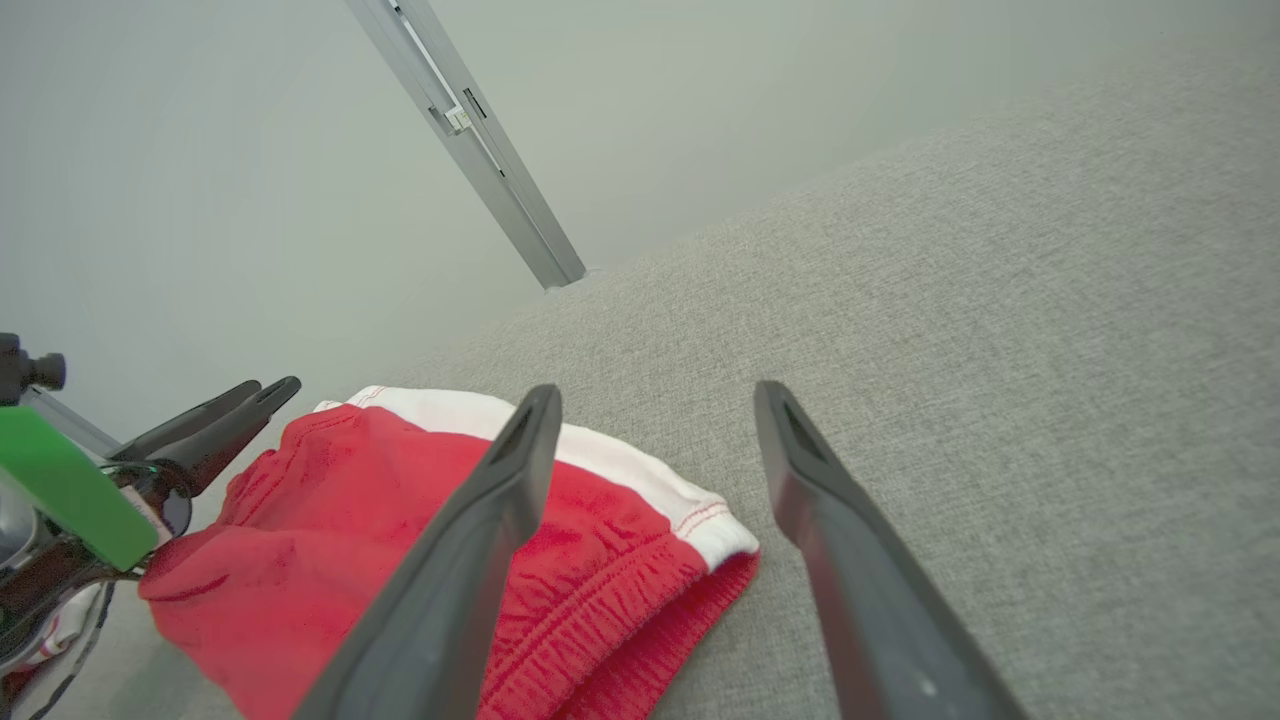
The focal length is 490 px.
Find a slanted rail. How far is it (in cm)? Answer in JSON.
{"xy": [470, 141], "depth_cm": 58.9}
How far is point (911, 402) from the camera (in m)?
0.161
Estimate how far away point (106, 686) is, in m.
0.247
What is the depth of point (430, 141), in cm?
59.0
